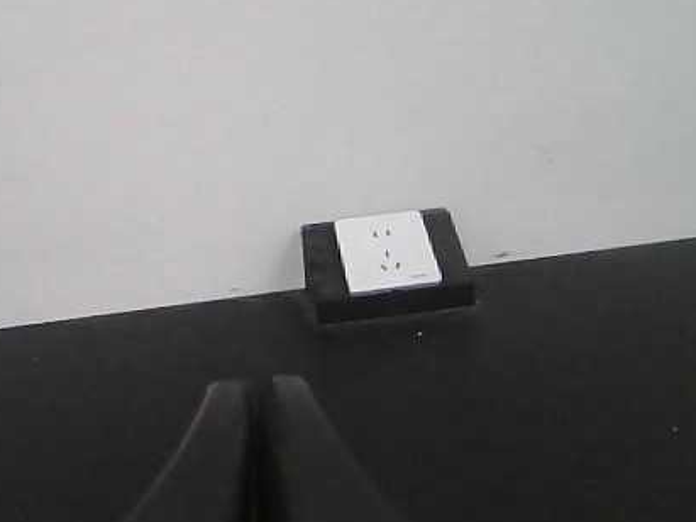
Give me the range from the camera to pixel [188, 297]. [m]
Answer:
It's roughly 0.829 m from the lens.
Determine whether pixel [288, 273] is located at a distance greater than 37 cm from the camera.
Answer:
Yes
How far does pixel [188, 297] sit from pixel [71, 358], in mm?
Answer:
Best guess: 140 mm.
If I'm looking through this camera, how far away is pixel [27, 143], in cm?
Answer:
74.6 cm, roughly.
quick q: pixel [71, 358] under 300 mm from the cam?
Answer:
No
